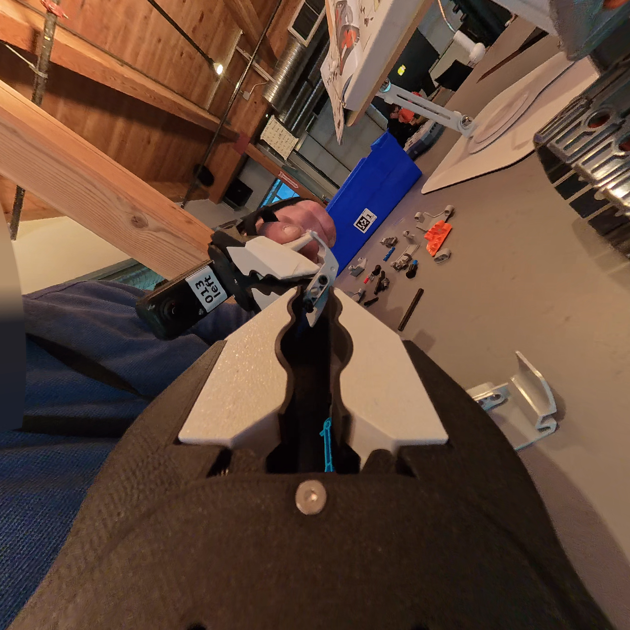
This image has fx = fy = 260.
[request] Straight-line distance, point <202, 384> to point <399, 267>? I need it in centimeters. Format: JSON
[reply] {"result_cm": 29.6}
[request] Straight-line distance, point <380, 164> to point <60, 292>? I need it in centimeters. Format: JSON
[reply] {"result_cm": 52.7}
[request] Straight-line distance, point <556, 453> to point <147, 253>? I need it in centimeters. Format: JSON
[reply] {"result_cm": 99.4}
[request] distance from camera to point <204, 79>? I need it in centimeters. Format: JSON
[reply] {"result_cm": 354.9}
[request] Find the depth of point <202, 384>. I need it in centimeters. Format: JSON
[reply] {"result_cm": 7.7}
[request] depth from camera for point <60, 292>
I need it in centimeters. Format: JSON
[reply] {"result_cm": 32.7}
